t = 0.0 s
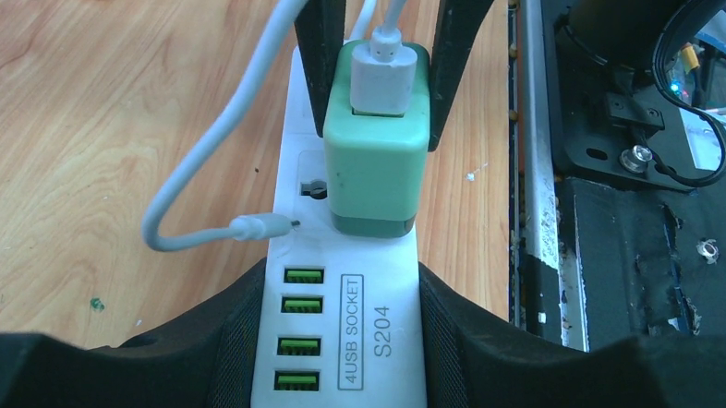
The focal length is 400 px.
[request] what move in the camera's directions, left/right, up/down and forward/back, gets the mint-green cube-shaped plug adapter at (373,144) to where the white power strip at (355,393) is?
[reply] left by 0.4 cm, then down by 6.5 cm, then forward by 1.6 cm
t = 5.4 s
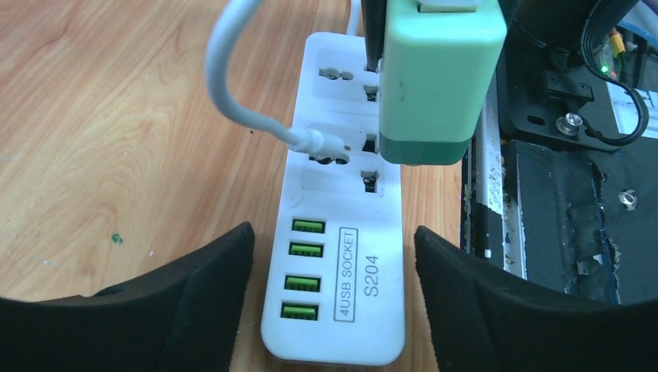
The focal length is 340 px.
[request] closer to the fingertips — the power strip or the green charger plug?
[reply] the power strip
